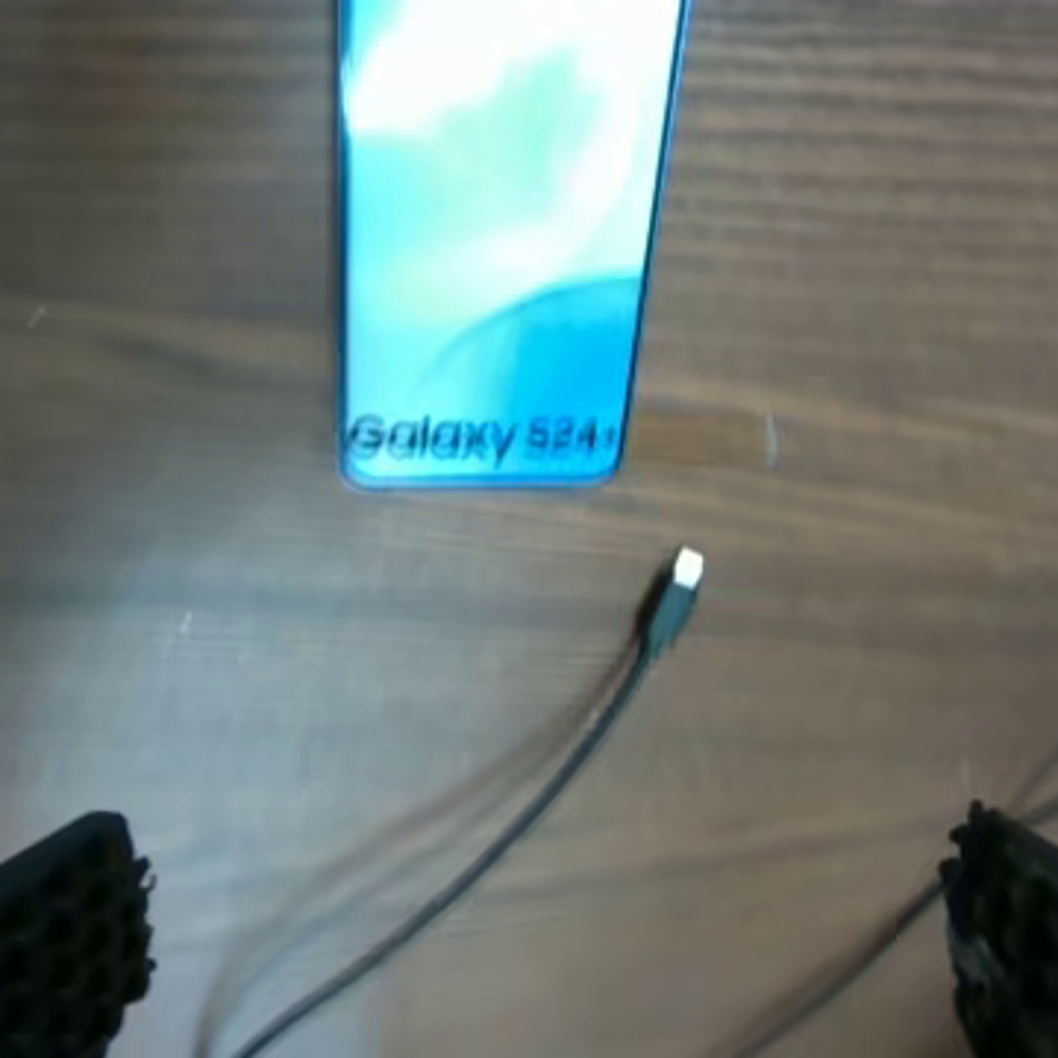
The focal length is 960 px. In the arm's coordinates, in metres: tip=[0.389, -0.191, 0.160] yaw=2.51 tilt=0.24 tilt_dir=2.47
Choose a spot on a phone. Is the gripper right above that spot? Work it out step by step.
Phone: pixel (504, 92)
Where the gripper would land: (363, 386)
Error right in the picture ≈ 0.034 m
Error up in the picture ≈ 0.065 m
Picture right, in the arm's axes = (cos(yaw), sin(yaw)) = (cos(2.51), sin(2.51)) = (-0.807, 0.590)
Picture up, in the arm's axes = (-sin(yaw), cos(yaw)) = (-0.590, -0.807)
Move = error right · picture right + error up · picture up = 0.034 · (-0.807, 0.590) + 0.065 · (-0.590, -0.807) = (-0.066, -0.032) m
Target = tip + move = (0.389, -0.191) + (-0.066, -0.032) = (0.323, -0.223) m
Length of the move = √((-0.066)² + (-0.032)²) = 0.073 m
Lined up (within 0.02 m)? 0.073 ≥ 0.02, so no
